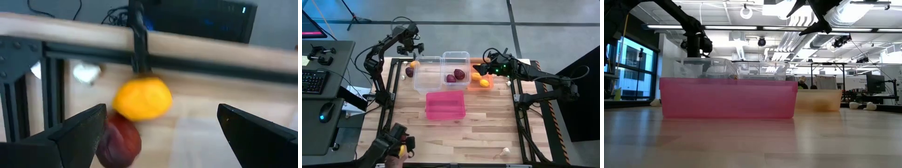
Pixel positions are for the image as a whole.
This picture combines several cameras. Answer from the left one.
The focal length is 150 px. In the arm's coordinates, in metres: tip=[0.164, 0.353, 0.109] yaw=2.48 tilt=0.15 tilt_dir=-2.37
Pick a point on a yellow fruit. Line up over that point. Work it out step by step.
Yellow fruit: at (142, 98)
Spot straight below the gripper: (157, 90)
Offset right in the picture ≈ -0.018 m
Offset up in the picture ≈ -0.009 m
Picture right, in the arm's axes = (cos(yaw), sin(yaw)) = (cos(2.48), sin(2.48)) = (-0.789, 0.614)
Picture up, in the arm's axes = (-sin(yaw), cos(yaw)) = (-0.614, -0.789)
Move = offset right × picture right + offset up × picture up = -0.018 × (-0.789, 0.614) + (-0.009) × (-0.614, -0.789) = (0.020, -0.004) m
New position = tip + move = (0.164, 0.353) + (0.020, -0.004) = (0.184, 0.349) m
Length of the move = √(0.020² + (-0.004)²) = 0.02040 m
Lined up before the move (within 0.02 m)? 0.02040 ≥ 0.02, so no
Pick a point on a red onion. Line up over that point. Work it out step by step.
Red onion: at (118, 140)
Spot straight below the gripper: (157, 90)
Offset right in the picture ≈ -0.049 m
Offset up in the picture ≈ -0.065 m
Picture right, in the arm's axes = (cos(yaw), sin(yaw)) = (cos(2.48), sin(2.48)) = (-0.789, 0.614)
Picture up, in the arm's axes = (-sin(yaw), cos(yaw)) = (-0.614, -0.789)
Move = offset right × picture right + offset up × picture up = -0.049 × (-0.789, 0.614) + (-0.065) × (-0.614, -0.789) = (0.079, 0.021) m
New position = tip + move = (0.164, 0.353) + (0.079, 0.021) = (0.243, 0.374) m
Length of the move = √(0.079² + 0.021²) = 0.082 m
Lined up before the move (within 0.02 m)? 0.082 ≥ 0.02, so no
